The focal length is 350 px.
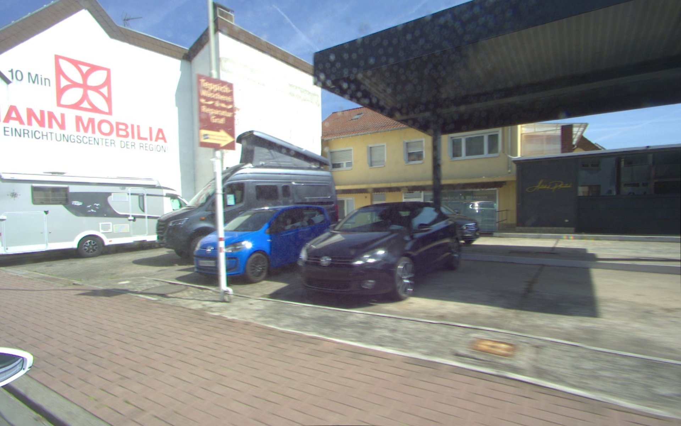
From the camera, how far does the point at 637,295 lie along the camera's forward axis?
16.6ft

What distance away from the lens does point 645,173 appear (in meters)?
14.5

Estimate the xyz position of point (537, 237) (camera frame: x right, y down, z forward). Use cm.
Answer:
(745, 65, 1320)

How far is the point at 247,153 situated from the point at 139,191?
18.7 feet

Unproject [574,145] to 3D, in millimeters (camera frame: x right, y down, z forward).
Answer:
(18796, -5706, 28053)

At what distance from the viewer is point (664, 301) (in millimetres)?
4787

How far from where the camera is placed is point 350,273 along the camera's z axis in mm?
5115

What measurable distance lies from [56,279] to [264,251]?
4752mm

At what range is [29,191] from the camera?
37.3ft

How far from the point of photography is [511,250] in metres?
10.3

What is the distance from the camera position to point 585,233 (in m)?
13.0

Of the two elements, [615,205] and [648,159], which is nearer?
[615,205]

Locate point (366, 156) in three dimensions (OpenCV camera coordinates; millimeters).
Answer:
(1614, -3825, 22110)

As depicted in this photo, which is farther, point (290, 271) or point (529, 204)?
point (529, 204)

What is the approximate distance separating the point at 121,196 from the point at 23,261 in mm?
3578

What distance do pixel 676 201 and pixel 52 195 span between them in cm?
2110

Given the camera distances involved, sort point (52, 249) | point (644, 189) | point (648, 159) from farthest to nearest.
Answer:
point (644, 189) → point (648, 159) → point (52, 249)

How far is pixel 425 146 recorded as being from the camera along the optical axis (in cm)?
1973

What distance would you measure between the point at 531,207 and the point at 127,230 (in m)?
16.1

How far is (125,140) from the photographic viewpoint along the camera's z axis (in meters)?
16.1

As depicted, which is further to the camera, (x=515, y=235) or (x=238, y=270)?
(x=515, y=235)

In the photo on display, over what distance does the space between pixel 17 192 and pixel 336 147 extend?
52.6 feet

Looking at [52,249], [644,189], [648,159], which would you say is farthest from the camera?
[644,189]
